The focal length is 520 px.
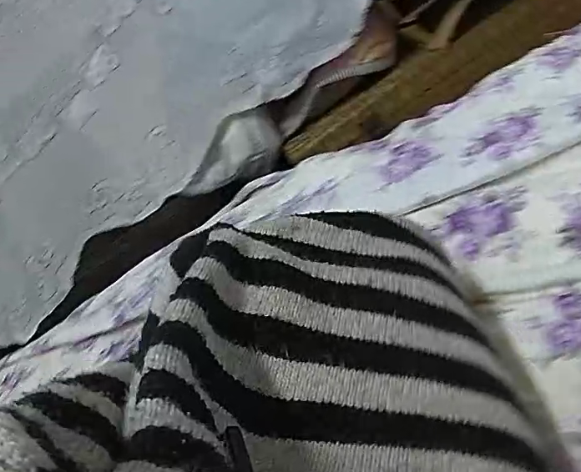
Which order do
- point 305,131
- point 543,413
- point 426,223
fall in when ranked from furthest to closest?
point 305,131
point 426,223
point 543,413

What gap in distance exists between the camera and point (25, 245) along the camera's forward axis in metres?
0.566

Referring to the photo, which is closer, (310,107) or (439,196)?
(439,196)

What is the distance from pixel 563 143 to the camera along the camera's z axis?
0.276 m

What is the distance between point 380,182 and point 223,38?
0.778ft

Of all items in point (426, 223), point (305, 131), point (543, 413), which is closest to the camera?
point (543, 413)

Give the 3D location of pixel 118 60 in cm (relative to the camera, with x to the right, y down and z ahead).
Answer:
(-16.7, -18.6, 49.1)

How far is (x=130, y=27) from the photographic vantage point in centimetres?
47.4

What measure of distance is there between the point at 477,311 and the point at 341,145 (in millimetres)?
287

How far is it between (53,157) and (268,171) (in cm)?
24.0

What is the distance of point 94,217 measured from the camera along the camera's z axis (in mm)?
572

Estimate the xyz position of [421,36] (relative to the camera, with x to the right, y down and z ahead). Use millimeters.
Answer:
(147, -212, 510)

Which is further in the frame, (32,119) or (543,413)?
(32,119)

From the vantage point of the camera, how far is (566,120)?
0.283m

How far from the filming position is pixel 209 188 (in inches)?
21.96

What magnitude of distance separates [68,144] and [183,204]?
14.6 cm

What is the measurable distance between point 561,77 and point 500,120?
6.5 centimetres

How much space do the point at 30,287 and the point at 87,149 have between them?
0.198 meters

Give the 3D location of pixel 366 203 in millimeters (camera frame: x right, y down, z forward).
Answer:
(51, -23, 346)

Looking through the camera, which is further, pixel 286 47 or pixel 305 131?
pixel 305 131

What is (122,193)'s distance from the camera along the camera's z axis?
22.21 inches

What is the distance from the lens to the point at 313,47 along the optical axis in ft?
1.603

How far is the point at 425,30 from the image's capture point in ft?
1.662
